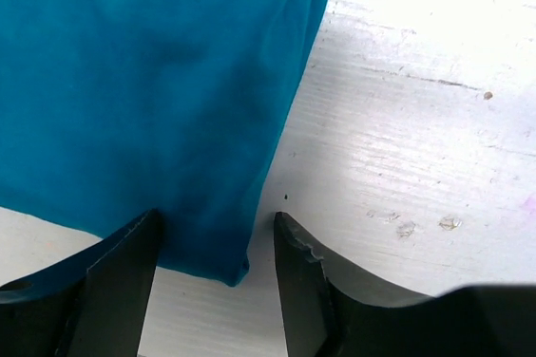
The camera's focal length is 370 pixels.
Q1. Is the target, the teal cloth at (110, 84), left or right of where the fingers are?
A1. Pretty sure it's left.

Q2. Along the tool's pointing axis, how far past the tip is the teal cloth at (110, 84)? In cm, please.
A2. Roughly 3.0 cm.

